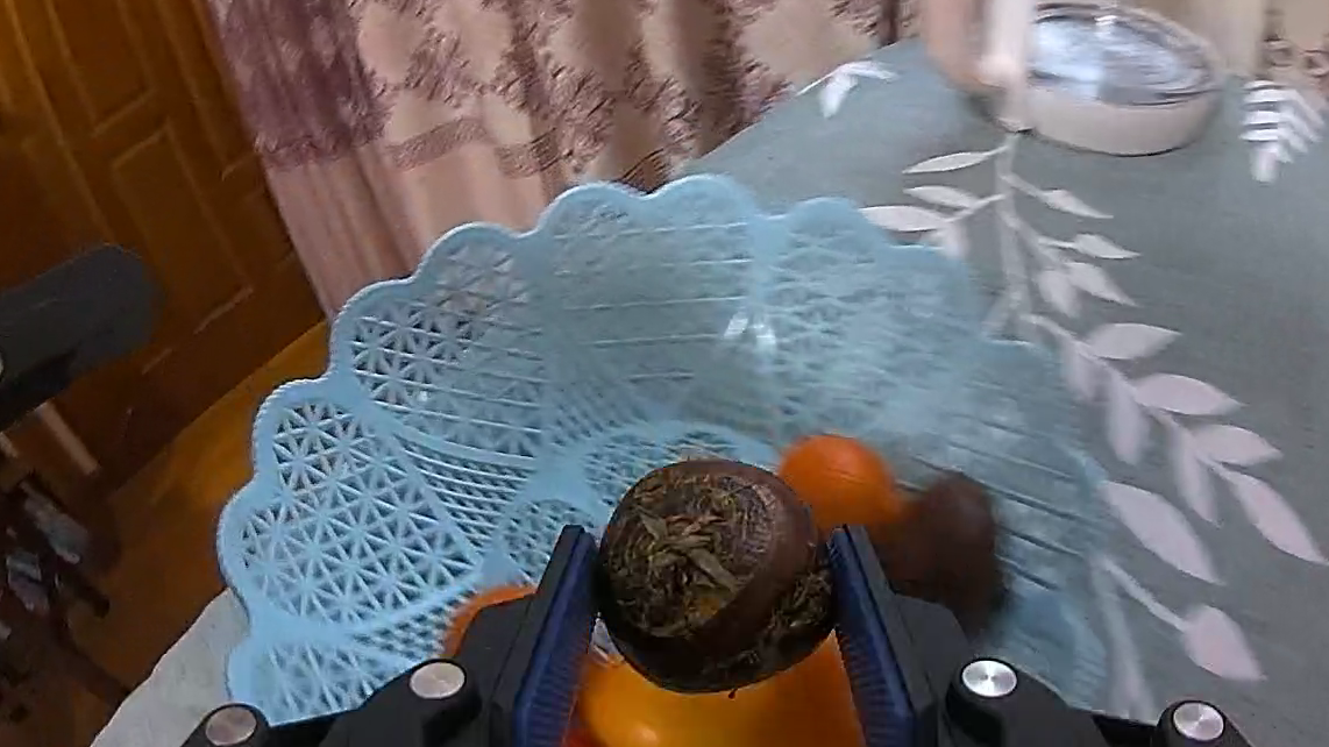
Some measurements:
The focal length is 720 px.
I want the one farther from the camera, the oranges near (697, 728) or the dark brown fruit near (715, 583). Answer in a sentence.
Comparing how far the oranges near (697, 728) and the dark brown fruit near (715, 583) are from the camera, the farther is the oranges.

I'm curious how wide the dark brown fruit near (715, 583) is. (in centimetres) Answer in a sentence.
In reality, the dark brown fruit near (715, 583) is 3.6 cm wide.

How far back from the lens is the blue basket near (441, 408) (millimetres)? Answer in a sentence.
Relative to the camera, the blue basket near (441, 408) sits at a depth of 219 mm.

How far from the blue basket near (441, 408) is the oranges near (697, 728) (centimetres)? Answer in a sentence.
From the oranges near (697, 728) to the blue basket near (441, 408) it is 13.3 cm.

